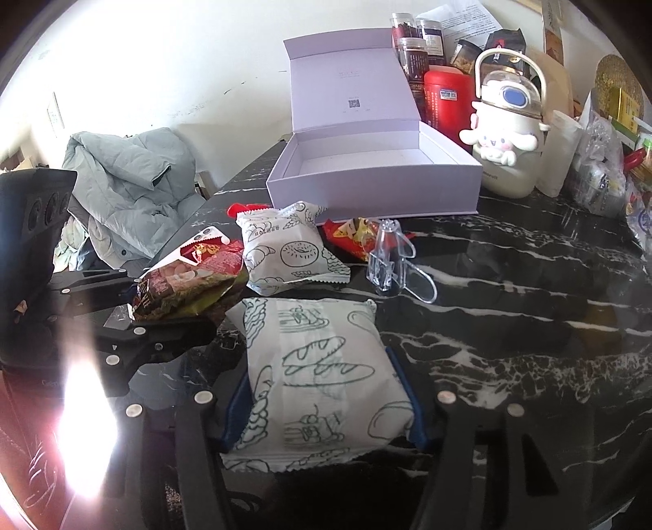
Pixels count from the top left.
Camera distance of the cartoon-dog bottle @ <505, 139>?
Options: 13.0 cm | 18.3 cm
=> 18.3 cm
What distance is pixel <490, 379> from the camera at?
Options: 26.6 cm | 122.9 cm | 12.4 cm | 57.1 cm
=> 12.4 cm
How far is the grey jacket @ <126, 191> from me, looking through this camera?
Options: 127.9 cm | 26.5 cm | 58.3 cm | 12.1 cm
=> 58.3 cm
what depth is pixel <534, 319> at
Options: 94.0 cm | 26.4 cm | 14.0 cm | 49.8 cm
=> 14.0 cm
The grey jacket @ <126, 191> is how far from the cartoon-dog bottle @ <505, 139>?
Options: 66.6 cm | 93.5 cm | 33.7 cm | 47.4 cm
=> 93.5 cm
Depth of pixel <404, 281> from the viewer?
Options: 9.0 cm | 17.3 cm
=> 17.3 cm
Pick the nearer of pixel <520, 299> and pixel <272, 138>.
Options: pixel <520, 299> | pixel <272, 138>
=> pixel <520, 299>
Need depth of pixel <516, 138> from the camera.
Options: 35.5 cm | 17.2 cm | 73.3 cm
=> 17.2 cm
